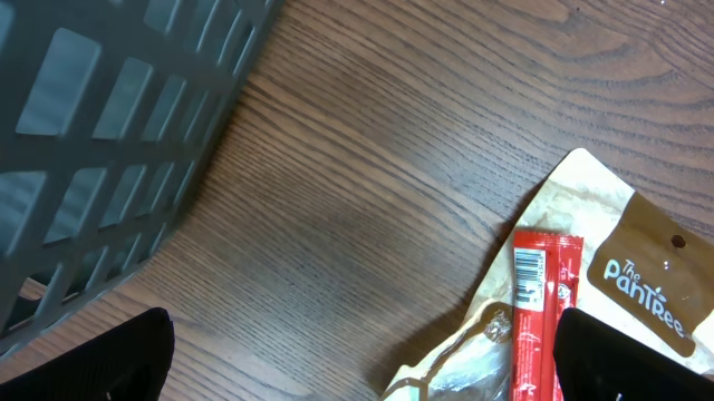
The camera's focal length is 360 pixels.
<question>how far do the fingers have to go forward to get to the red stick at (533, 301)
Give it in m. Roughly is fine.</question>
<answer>0.08</answer>
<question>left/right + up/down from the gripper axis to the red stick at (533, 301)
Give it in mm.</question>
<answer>95 right; 62 down</answer>
